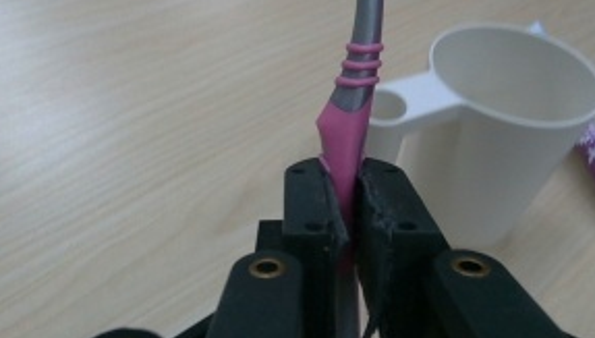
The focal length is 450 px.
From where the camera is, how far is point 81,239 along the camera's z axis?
9.69 inches

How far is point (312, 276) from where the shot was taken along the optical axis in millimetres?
74

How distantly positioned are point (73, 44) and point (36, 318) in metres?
0.24

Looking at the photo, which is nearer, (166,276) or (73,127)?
(166,276)

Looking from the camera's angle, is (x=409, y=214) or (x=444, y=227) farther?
(x=444, y=227)

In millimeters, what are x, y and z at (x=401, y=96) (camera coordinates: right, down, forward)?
(42, -29, 182)

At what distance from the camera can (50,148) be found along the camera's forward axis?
29.1 cm

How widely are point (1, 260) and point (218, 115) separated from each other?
0.504 feet

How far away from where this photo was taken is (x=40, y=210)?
0.26m

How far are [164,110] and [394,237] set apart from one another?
0.27 metres

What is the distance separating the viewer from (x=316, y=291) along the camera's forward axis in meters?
0.07

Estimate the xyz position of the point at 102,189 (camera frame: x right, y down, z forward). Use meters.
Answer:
(-0.115, 0.012, 0.268)

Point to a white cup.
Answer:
[504,110]

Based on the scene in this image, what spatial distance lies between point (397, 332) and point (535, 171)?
5.92 inches

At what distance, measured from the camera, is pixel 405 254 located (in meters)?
0.07

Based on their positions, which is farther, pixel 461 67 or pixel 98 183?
pixel 98 183

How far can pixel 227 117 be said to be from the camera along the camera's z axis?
1.031 ft

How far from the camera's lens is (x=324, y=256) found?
73 mm
